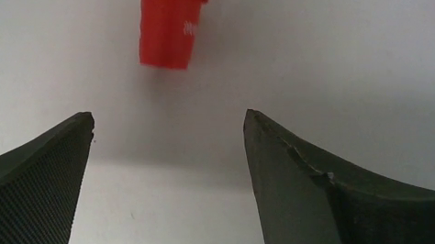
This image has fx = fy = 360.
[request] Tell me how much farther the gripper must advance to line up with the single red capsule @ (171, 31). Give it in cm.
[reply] 4
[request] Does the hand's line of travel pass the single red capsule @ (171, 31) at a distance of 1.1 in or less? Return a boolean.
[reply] True
